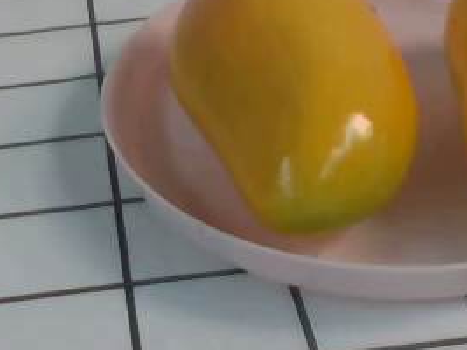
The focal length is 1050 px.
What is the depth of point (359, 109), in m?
0.287
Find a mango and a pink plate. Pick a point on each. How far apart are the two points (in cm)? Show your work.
Mango: pixel (287, 72), depth ~ 30.1 cm
Pink plate: pixel (443, 242), depth ~ 30.9 cm
Difference across the image ~ 6.7 cm
Depth difference = 30.9 - 30.1 = 0.8 cm
Total distance = sqrt(difference across the image**2 + depth difference**2) = sqrt(6.7**2 + 0.8**2) = 6.7 cm
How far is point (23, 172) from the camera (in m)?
0.360
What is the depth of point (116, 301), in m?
0.309
